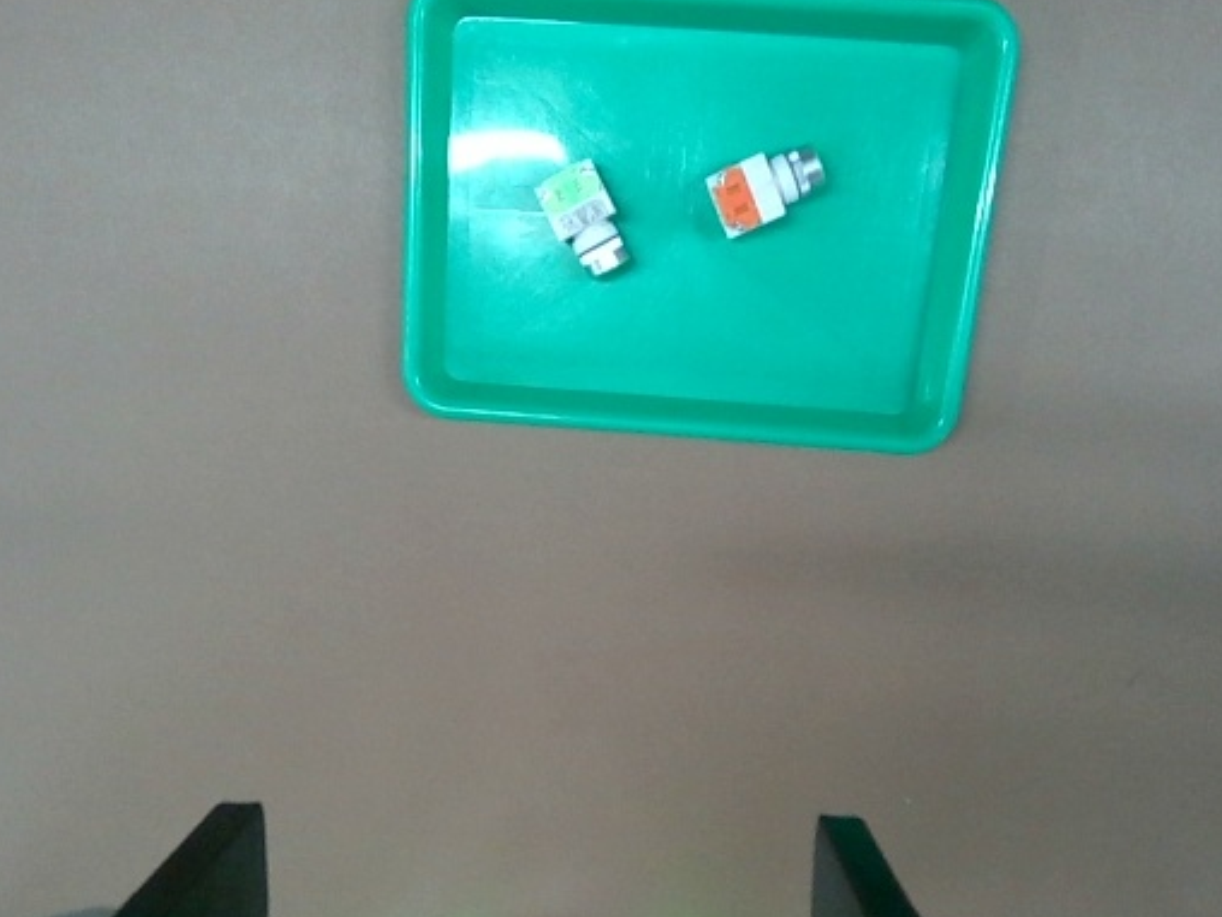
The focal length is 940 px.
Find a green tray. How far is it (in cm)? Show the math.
Pixel: (809, 330)
Edge pixels: (410, 194), (987, 226)
Size in pixels = √((987 − 410)² + (226 − 194)²) = 578 px
Actual size ≈ 33.3 cm
Depth = focal length × actual size ÷ size in pixels = 940 × 33.3 ÷ 578 = 54.2 cm
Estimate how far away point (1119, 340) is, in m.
0.563
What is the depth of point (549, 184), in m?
0.533
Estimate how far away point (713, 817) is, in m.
0.665
